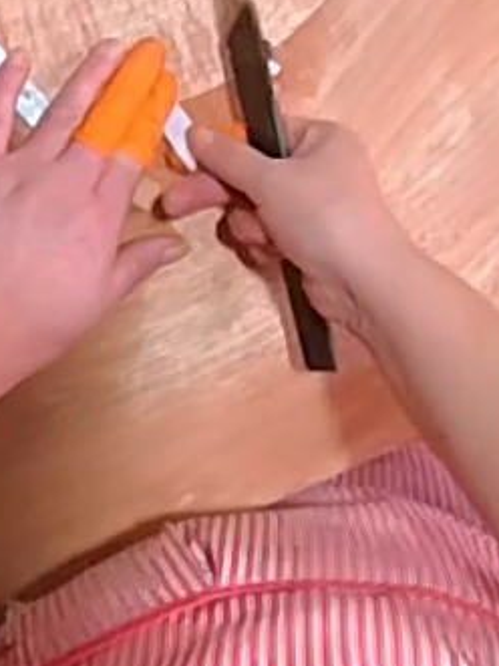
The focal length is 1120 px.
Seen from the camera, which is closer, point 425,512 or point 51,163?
point 51,163

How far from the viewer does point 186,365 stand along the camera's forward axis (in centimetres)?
53.7

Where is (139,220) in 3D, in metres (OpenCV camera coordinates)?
(-0.051, -0.052, 0.514)

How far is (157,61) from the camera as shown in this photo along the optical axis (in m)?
0.494

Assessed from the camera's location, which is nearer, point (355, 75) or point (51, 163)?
point (51, 163)

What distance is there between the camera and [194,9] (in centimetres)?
49.7

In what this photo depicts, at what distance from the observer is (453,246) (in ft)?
1.809

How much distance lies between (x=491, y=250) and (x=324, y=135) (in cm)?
12.3

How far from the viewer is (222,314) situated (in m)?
0.535

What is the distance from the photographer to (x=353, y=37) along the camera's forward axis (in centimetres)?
51.5

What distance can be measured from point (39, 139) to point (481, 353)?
0.671 ft

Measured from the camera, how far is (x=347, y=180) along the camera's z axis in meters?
0.454

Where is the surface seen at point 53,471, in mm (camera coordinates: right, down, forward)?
(-93, 65, 537)

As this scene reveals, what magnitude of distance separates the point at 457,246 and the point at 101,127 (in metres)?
0.187

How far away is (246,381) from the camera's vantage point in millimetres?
544

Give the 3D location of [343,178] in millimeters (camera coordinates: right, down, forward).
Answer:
(38, -63, 455)

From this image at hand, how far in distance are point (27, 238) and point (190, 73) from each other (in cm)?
11.5

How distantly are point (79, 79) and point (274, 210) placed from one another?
0.107m

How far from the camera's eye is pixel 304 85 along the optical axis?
51.6cm

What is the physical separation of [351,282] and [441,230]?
0.400 feet
